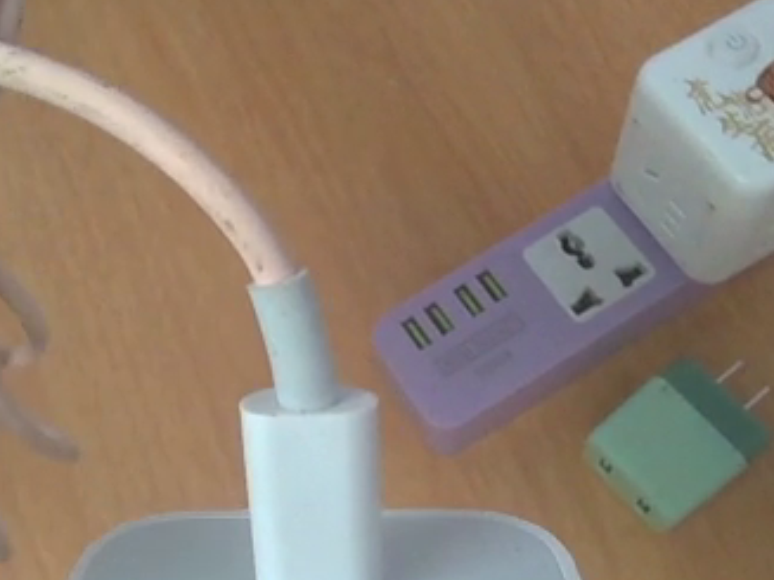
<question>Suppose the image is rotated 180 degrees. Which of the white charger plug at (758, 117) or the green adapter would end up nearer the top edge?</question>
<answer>The green adapter</answer>
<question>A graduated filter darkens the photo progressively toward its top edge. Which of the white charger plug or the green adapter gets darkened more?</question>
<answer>The white charger plug</answer>
